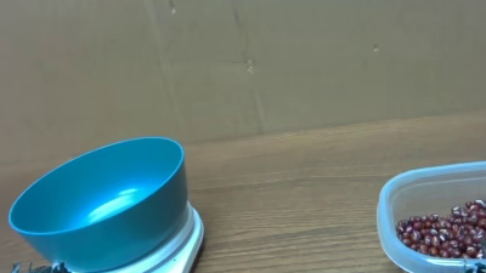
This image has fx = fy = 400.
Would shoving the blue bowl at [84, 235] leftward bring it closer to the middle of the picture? no
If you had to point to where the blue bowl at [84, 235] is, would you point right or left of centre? left
